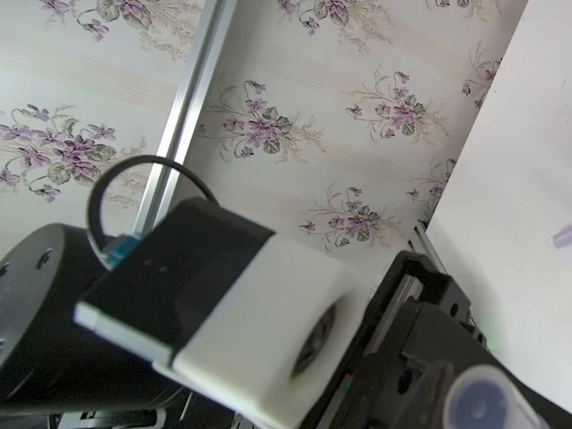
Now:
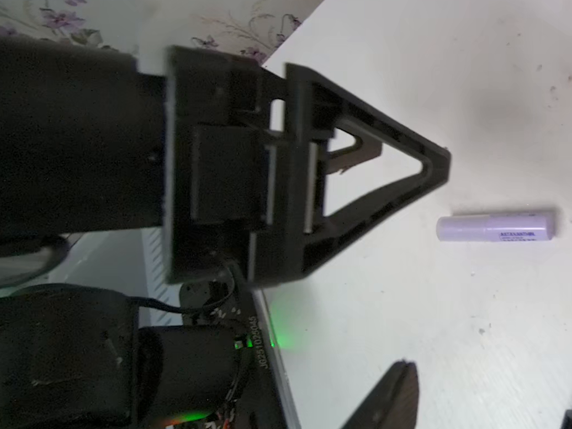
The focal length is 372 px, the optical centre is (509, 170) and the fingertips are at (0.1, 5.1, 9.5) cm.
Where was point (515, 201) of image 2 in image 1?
out of view
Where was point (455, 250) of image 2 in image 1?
[568, 251]
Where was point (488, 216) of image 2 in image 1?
out of view
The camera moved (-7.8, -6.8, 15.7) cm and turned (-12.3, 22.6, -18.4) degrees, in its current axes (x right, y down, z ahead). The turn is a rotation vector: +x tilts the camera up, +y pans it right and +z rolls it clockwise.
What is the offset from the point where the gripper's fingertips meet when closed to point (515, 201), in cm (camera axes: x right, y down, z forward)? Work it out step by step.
In image 1: out of view, so can't triangulate
Estimated depth: about 26.1 cm
Right of the camera: about 0.4 cm
Down from the camera: about 2.0 cm
Offset = (right, down, depth) - fingertips = (0.4, 2.0, 26.1) - (0.1, 5.1, 9.5) = (0.3, -3.1, 16.6) cm
Between the fingers? no
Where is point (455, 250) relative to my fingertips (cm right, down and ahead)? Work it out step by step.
In image 1: (568, 251)
Lens distortion: small
Corrected for the turn = (568, 251) rotated by (12.3, -22.6, 18.4) degrees = (405, 162)
Parallax in y = 162 - 250 = -88 px
Pixels from centre = 162 - 170 = -8 px
Depth = (focal length * move down - pixels from centre * move ahead) / parallax = (372 * (-6.8) - (-8) * 15.7) / (-88) = (-2529.6 - (-125.6)) / (-88) = -2404 / (-88) = 27.3 cm
Right of the camera: about -4.0 cm
Down from the camera: about 5.5 cm
Offset = (right, down, depth) - fingertips = (-4.0, 5.5, 27.3) - (0.1, 5.1, 9.5) = (-4.1, 0.4, 17.8) cm
Between the fingers? no
